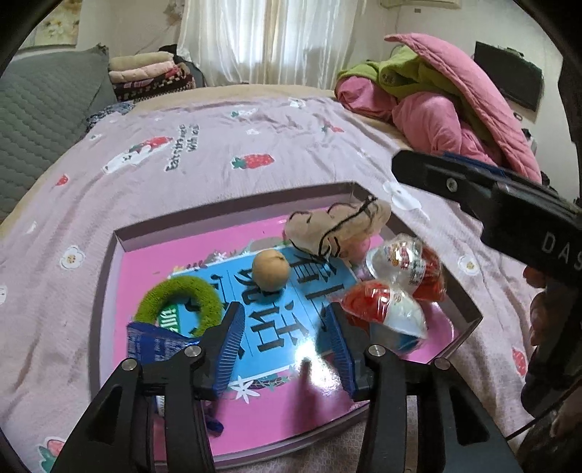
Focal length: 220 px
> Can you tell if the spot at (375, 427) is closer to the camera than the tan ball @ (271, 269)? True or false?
True.
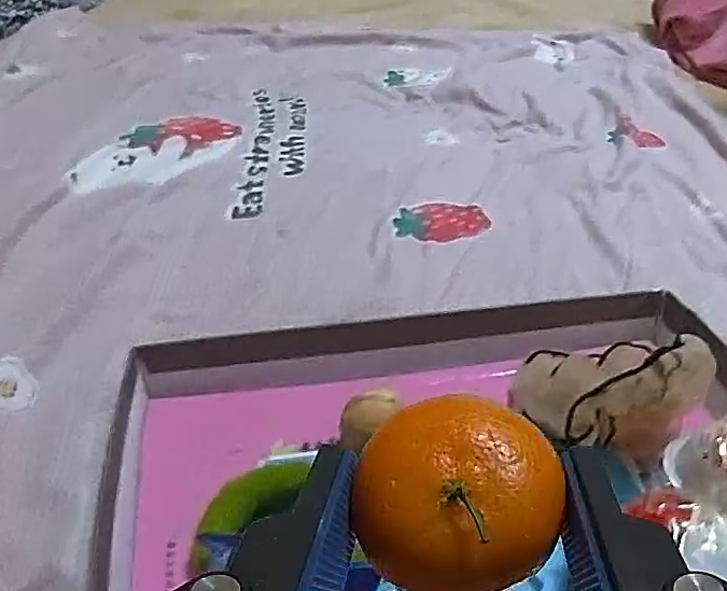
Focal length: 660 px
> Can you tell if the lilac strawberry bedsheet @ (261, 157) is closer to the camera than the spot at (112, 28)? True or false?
True.
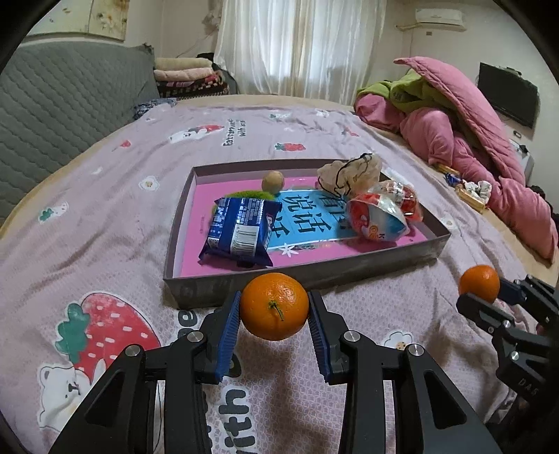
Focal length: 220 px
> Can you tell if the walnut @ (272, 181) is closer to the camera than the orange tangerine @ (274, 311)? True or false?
False.
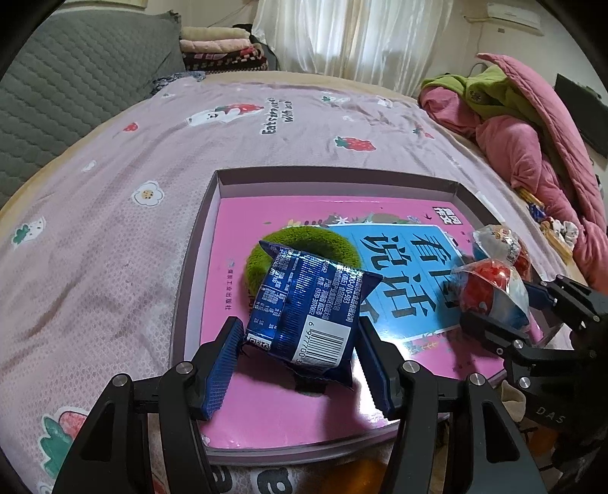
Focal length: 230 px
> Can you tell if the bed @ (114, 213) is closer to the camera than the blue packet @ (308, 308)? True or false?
False.
